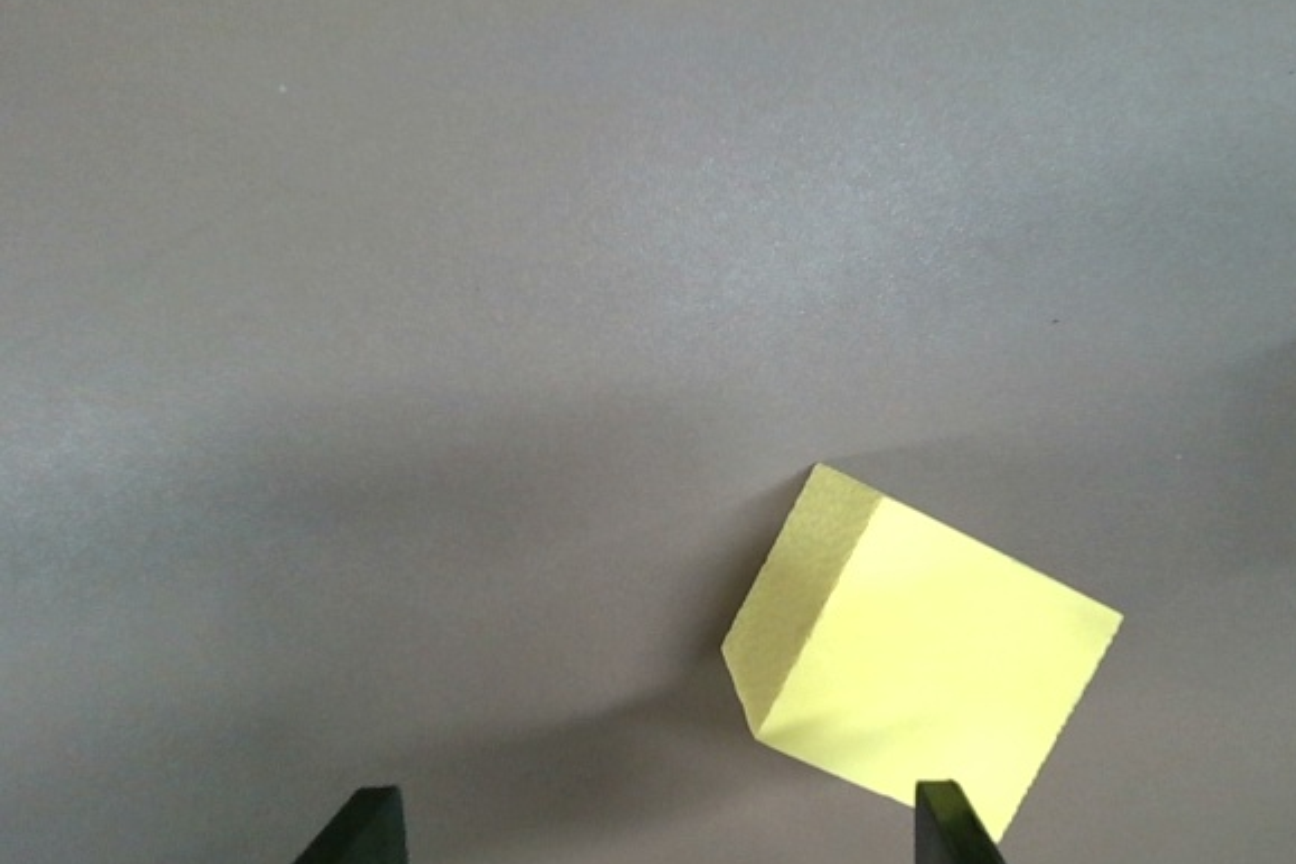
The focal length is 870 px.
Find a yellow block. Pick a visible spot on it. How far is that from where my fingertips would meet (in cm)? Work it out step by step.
Where the fingertips would meet: at (663, 793), depth ≈ 16.4 cm
Yellow block: at (903, 654), depth ≈ 18.7 cm
Ahead = object depth − fingertip depth = 18.7 − 16.4 = 2.3 cm
Right of the fingertips ≈ 5.0 cm
Down from the fingertips ≈ -2.2 cm
Total distance = √(ahead² + right² + down²) = √(2.3² + 5.0² + (-2.2)²) = 5.9 cm
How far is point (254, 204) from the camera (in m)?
0.214
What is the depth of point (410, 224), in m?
0.219
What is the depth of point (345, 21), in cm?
21.1
